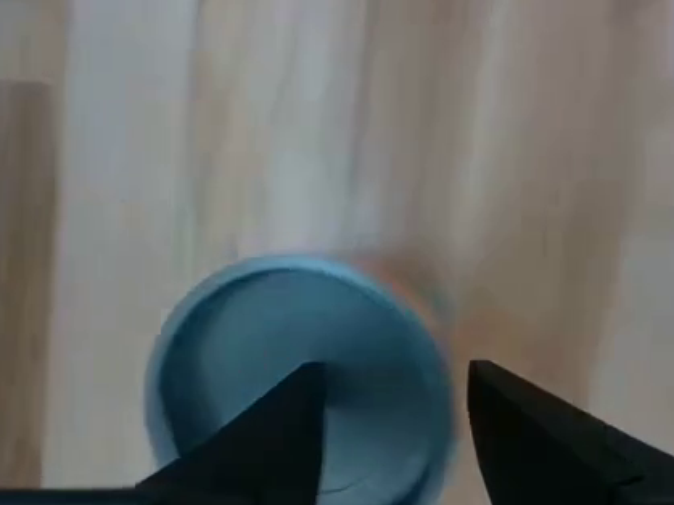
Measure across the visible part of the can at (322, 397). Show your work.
True size ~ 6.9 cm
Opposite edges: (180, 302), (444, 479)
Apparent size = sqrt((444 - 180)**2 + (479 - 302)**2) = 318 px
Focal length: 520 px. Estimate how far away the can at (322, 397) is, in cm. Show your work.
Distance from the camera = focal length * true size / apparent size = 520 * 6.9 / 318 = 11.3 cm
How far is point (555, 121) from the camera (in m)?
0.140
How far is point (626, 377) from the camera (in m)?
0.142
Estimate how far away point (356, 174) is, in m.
0.152
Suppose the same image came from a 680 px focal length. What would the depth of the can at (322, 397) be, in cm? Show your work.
Distance from the camera = focal length * true size / apparent size = 680 * 6.9 / 318 = 14.8 cm
